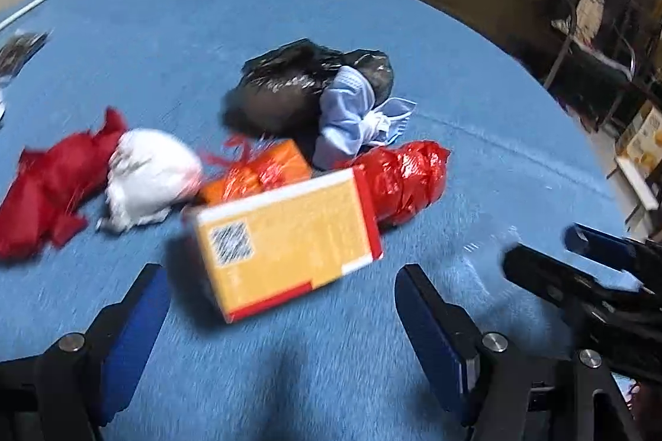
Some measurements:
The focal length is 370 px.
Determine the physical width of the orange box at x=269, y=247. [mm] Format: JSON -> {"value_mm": 47}
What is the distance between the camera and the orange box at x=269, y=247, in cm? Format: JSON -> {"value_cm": 14.5}
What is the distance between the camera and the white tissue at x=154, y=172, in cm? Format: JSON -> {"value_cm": 18.1}
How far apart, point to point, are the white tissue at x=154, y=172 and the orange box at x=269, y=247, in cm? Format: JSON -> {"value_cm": 7.6}
